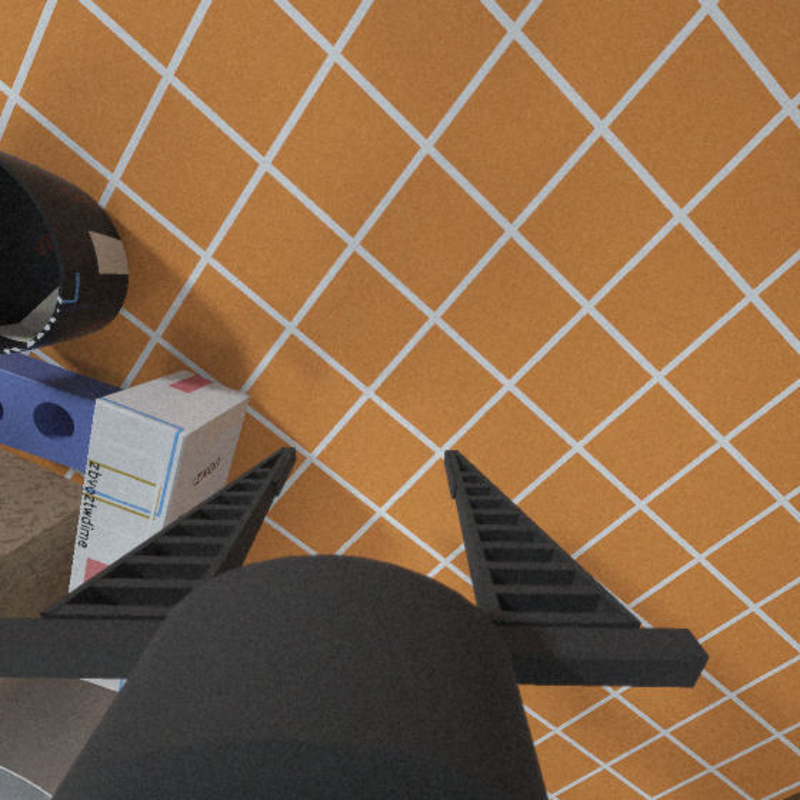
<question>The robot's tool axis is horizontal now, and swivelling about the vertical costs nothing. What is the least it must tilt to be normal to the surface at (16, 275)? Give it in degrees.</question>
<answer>around 90°</answer>
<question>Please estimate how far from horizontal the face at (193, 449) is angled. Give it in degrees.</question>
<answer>around 90°</answer>
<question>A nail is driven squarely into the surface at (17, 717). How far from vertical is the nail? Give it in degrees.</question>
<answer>around 81°</answer>
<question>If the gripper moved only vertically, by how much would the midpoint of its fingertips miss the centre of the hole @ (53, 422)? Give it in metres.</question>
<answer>around 0.146 m</answer>
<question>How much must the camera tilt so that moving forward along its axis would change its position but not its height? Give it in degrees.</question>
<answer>around 73°</answer>
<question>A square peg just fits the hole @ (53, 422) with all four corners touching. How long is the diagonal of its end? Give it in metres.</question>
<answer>around 0.019 m</answer>
